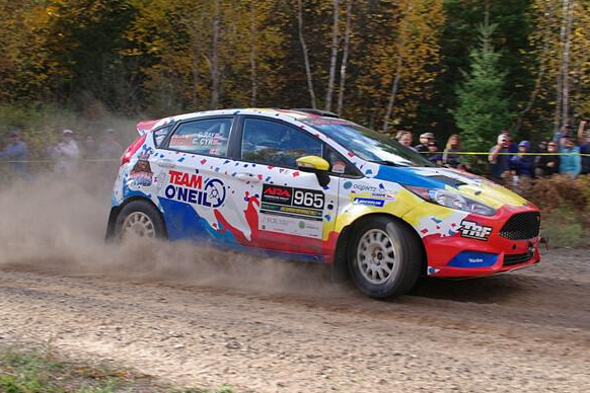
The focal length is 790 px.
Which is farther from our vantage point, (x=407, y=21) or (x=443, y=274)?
(x=407, y=21)

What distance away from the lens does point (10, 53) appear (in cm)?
2657

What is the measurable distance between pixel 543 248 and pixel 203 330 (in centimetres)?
617

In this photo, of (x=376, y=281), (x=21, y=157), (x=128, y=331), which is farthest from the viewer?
(x=21, y=157)

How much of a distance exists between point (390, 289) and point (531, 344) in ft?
5.35

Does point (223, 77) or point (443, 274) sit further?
point (223, 77)

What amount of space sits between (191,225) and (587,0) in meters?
22.8

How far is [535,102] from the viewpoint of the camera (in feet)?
108

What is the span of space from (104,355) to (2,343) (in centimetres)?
84

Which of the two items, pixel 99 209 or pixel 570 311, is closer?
pixel 570 311

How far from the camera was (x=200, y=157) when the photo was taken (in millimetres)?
9055

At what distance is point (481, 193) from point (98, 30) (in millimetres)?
28865

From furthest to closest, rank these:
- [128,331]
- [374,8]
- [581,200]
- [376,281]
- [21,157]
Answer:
[374,8] → [21,157] → [581,200] → [376,281] → [128,331]

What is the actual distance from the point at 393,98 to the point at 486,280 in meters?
22.8

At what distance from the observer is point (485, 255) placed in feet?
24.7

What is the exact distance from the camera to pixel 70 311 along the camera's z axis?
280 inches

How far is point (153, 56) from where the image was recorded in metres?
33.1

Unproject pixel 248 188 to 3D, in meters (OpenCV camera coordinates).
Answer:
(-0.50, -0.08, 8.57)

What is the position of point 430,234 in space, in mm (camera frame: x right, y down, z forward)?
(1287, 362, 7584)

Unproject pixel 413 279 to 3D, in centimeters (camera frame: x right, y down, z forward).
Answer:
(113, 79, 763)

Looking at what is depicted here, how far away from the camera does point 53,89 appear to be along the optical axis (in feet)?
112

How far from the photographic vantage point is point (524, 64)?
1329 inches

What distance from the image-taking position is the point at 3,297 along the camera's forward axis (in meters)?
7.60
